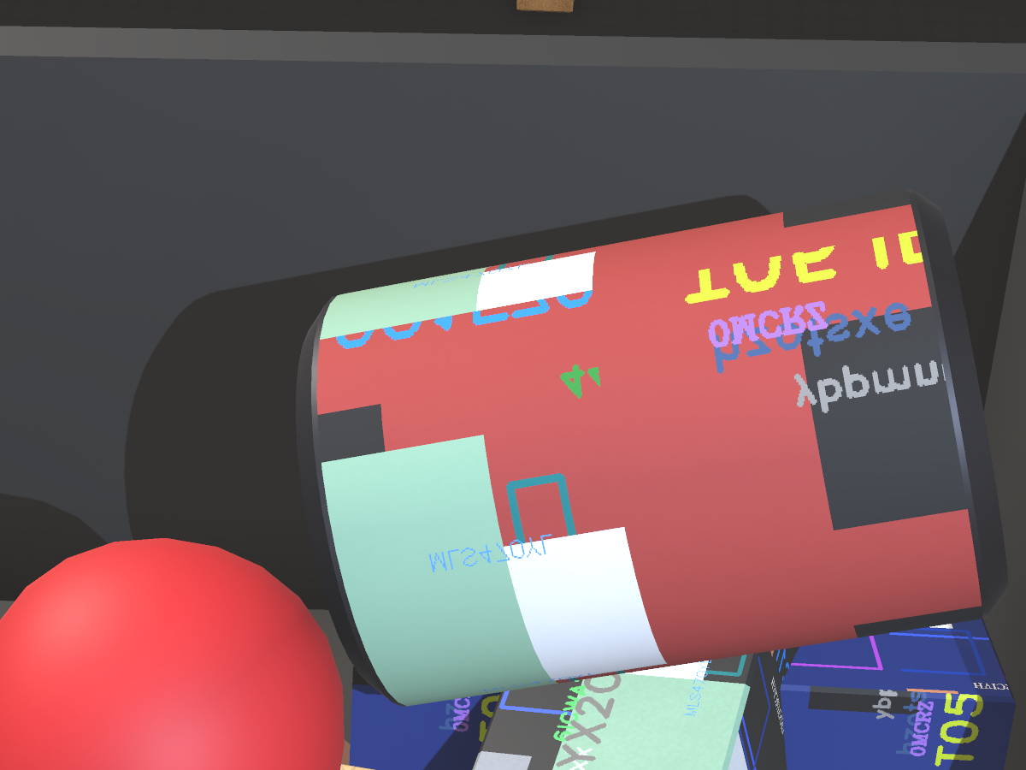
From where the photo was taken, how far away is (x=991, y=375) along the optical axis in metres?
0.49

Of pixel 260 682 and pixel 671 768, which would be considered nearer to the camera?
pixel 260 682

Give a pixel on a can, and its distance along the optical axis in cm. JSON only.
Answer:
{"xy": [651, 453], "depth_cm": 33.9}

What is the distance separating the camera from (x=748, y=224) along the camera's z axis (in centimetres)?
36.2

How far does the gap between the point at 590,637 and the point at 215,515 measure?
0.670ft

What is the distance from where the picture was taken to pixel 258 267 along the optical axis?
19.11 inches

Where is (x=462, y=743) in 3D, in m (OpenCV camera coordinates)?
(-0.010, 0.068, 0.407)

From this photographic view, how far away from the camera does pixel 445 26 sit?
2.55m

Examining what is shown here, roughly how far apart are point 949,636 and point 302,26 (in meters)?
2.21

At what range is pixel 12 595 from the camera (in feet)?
1.84

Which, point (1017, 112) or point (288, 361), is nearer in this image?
point (1017, 112)

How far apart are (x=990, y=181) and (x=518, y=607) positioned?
17.1 centimetres

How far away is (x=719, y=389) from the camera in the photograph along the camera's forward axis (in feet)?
1.11

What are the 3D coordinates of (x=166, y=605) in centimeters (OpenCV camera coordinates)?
(-5.2, 3.3, 32.3)

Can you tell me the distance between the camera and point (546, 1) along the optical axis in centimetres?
255.8

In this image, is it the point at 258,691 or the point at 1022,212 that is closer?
the point at 258,691

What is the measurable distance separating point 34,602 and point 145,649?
23 mm

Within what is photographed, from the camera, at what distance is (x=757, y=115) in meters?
0.45
